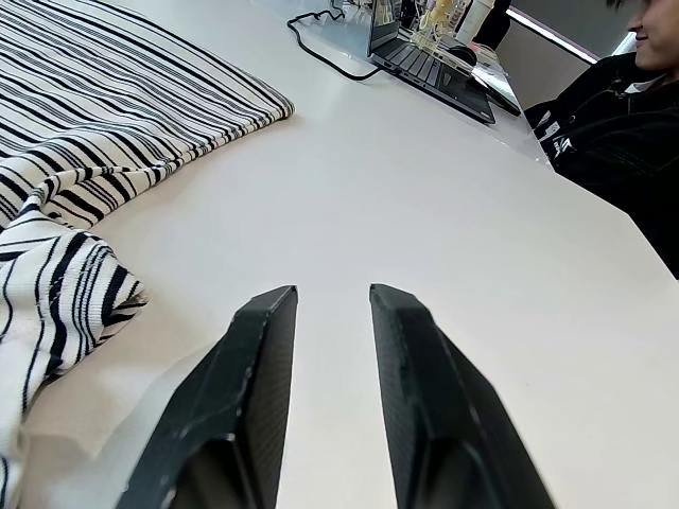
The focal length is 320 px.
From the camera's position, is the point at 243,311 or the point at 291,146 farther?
the point at 291,146

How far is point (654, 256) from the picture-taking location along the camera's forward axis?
1.521 ft

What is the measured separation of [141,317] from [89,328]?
26mm

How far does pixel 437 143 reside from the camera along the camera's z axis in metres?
0.401

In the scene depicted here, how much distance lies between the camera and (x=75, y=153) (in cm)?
15.5

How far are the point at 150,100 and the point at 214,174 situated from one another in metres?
0.088

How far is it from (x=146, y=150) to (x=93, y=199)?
5.1 centimetres

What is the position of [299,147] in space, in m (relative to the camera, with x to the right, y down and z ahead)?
(-0.033, -0.107, 0.274)

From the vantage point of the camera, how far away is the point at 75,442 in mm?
97

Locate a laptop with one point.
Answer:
[424, 58]

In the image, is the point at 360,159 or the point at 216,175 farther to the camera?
the point at 360,159

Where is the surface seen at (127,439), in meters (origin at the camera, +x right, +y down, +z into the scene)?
(-0.068, 0.054, 0.104)

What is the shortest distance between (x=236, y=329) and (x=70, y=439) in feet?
0.248

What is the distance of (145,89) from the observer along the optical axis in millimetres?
244

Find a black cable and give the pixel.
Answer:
(330,63)

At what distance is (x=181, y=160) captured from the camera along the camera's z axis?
0.201m

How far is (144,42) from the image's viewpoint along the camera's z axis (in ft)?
0.943

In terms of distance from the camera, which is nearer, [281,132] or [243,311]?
[243,311]

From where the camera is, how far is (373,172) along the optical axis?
0.293 meters
